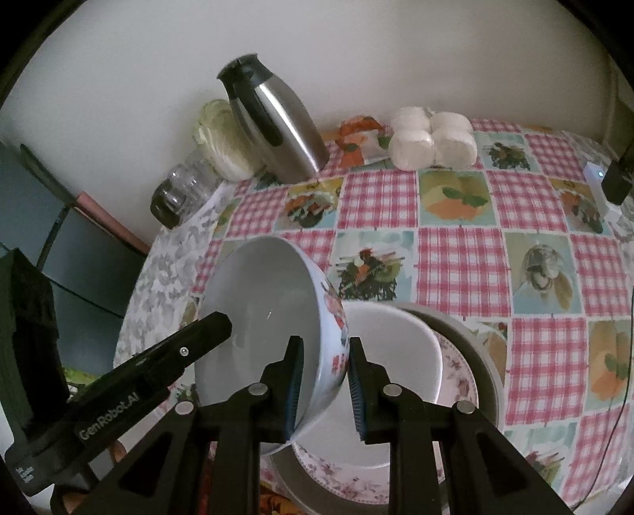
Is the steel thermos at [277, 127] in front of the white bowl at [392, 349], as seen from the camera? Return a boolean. False
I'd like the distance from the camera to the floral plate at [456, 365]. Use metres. 0.185
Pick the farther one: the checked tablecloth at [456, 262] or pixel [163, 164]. pixel [163, 164]
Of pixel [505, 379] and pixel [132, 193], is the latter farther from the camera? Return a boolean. True
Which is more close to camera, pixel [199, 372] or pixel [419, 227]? pixel [199, 372]
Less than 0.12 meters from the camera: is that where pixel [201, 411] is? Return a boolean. True
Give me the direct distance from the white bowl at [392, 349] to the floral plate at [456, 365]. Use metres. 0.085
